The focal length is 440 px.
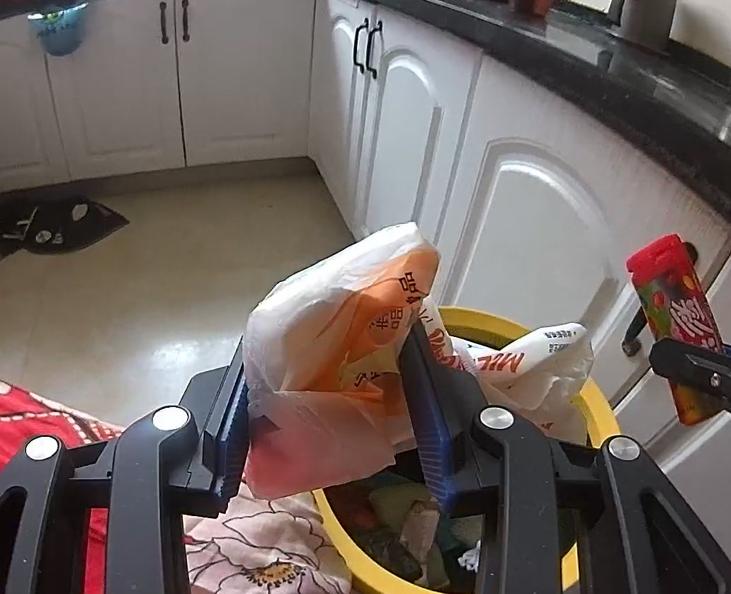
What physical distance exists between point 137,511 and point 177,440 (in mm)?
20

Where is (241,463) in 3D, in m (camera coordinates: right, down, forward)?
(-0.025, 0.036, 0.085)

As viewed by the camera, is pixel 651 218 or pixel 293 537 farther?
pixel 651 218

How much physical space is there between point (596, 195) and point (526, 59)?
6.16 inches

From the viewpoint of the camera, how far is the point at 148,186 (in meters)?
1.304

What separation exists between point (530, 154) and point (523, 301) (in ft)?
0.587

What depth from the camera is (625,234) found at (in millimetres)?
351

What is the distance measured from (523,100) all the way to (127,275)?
105.7 centimetres

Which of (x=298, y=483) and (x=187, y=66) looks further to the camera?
(x=187, y=66)

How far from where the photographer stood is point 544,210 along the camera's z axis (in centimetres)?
45.5

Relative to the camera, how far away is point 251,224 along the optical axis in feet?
4.217

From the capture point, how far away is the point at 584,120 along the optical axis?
1.192 feet

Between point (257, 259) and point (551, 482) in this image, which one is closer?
point (551, 482)

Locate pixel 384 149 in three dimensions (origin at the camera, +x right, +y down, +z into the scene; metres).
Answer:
(0.041, -0.298, 0.852)

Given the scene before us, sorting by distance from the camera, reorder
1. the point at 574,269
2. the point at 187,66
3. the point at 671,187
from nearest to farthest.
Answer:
1. the point at 671,187
2. the point at 574,269
3. the point at 187,66

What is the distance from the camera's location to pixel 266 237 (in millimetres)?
1252

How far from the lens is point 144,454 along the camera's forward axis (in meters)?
0.066

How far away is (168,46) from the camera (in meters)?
0.994

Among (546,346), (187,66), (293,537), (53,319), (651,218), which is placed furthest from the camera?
(187,66)

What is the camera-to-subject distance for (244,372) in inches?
3.78

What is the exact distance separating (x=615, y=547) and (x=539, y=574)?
0.053 ft

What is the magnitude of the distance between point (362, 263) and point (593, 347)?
1.327 feet

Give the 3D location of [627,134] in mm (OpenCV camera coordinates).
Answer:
(240, -135, 320)
